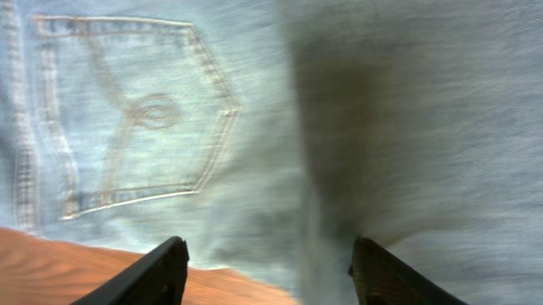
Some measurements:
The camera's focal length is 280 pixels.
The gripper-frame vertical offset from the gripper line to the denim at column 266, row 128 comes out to 0.8 cm up.
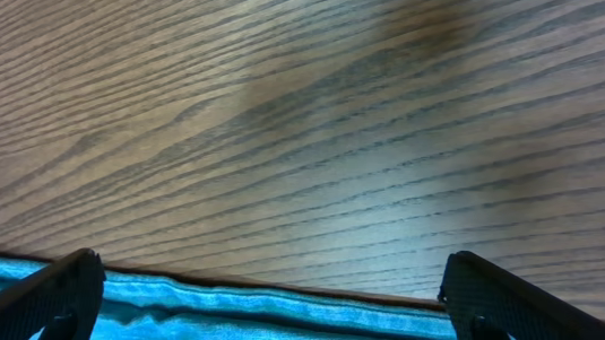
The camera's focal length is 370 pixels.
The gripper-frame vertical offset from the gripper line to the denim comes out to 12.4 cm down.
